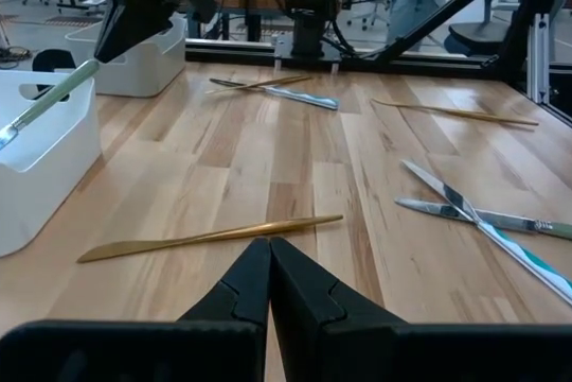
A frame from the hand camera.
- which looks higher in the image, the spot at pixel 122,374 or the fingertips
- In the image, the fingertips appear higher than the spot at pixel 122,374.
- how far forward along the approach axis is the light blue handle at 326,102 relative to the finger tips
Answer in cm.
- 42.7 centimetres more.
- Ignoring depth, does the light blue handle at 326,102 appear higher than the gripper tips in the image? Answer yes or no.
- Yes.
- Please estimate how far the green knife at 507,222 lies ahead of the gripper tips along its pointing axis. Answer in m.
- Around 0.182 metres to go.
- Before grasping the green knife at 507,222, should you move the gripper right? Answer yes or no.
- Yes.
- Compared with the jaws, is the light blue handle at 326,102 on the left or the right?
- Right, judging by the image.
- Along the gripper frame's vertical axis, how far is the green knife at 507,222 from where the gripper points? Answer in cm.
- The gripper should go 7.2 centimetres down.
